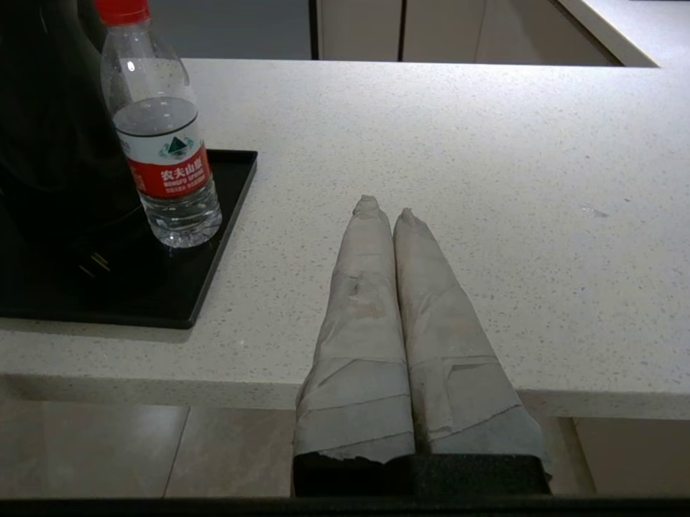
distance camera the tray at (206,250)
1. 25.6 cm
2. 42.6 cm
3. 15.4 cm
2
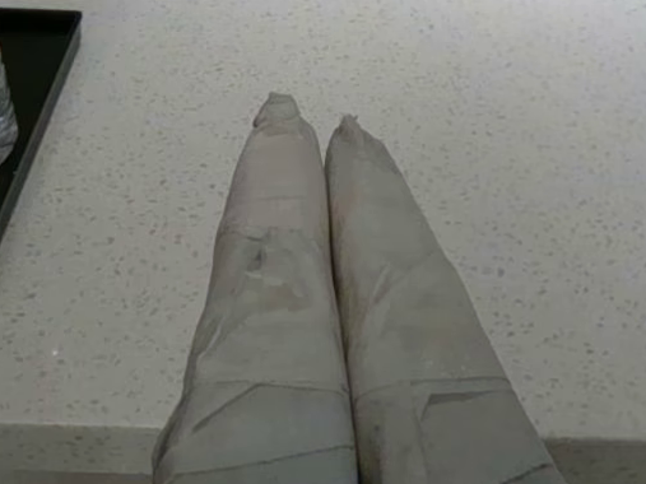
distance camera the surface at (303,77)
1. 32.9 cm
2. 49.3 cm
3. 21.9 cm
2
